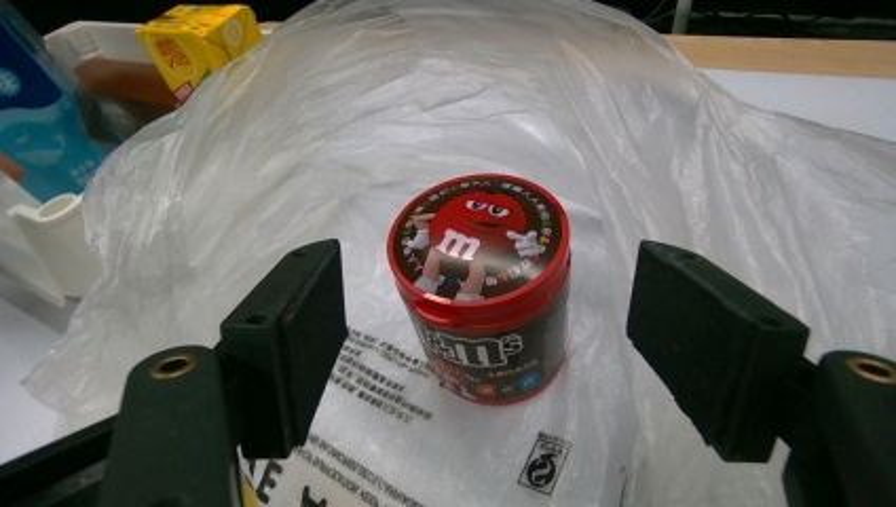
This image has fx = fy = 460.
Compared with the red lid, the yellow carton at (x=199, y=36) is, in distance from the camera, farther.
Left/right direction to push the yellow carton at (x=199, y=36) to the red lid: right.
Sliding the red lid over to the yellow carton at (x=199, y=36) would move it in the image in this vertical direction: up.
